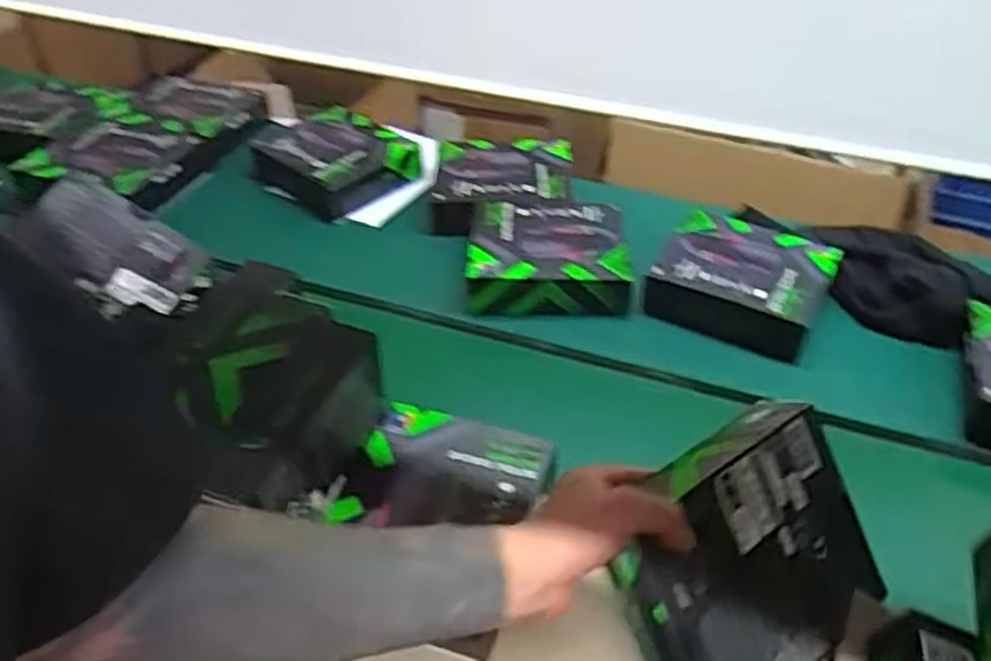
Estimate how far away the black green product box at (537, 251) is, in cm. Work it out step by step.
Endpoints: (462, 269), (632, 268)
True size ≈ 20.1 cm
Size in pixels = √((632 - 462)² + (269 - 268)²) = 170 px
Focal length ≈ 810 px
Distance from the camera = focal length · true size / size in pixels = 810 · 20.1 / 170 = 95.8 cm
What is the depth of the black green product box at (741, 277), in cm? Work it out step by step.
Endpoints: (658, 254), (819, 310)
True size ≈ 19.6 cm
Size in pixels = √((819 - 658)² + (310 - 254)²) = 170 px
Distance from the camera = focal length · true size / size in pixels = 810 · 19.6 / 170 = 93.4 cm
